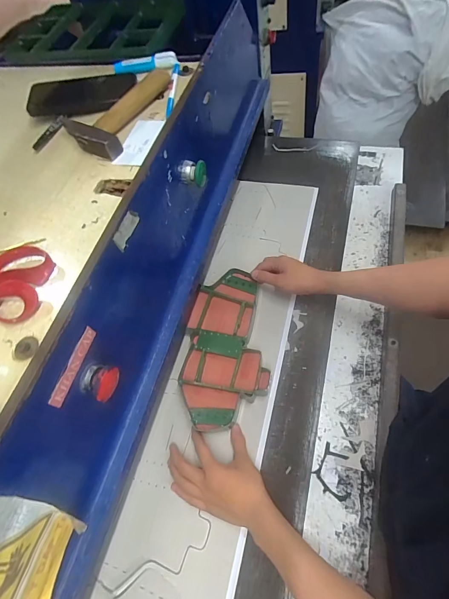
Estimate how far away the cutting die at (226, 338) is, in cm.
60.0
